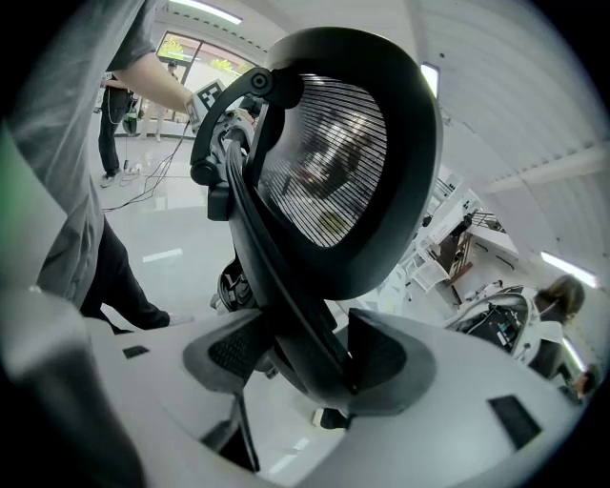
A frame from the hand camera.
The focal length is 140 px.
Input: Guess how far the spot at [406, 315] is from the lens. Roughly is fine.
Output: 196 centimeters
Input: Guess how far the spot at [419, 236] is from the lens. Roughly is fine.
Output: 269 centimeters
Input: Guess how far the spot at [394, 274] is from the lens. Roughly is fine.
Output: 75 centimeters
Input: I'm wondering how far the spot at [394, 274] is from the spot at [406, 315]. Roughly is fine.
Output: 199 centimeters
